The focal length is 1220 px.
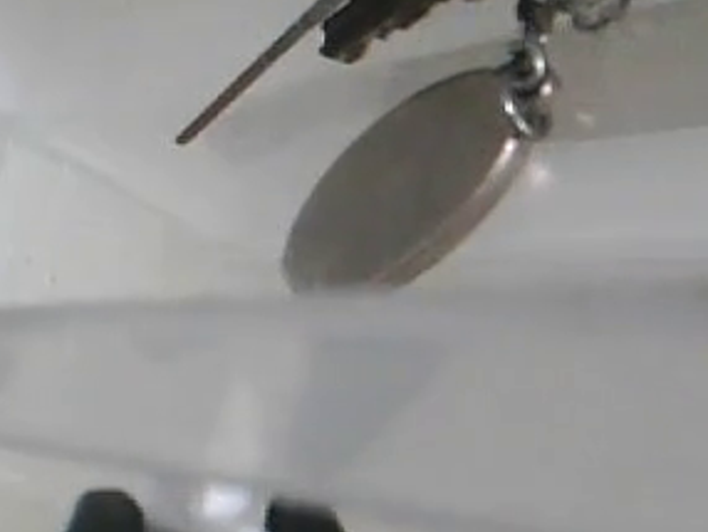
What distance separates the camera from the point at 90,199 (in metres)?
0.40

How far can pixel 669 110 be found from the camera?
235mm

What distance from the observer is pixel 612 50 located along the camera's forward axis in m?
0.25

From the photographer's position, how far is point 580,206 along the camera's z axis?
0.24 metres

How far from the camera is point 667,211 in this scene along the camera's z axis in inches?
8.84
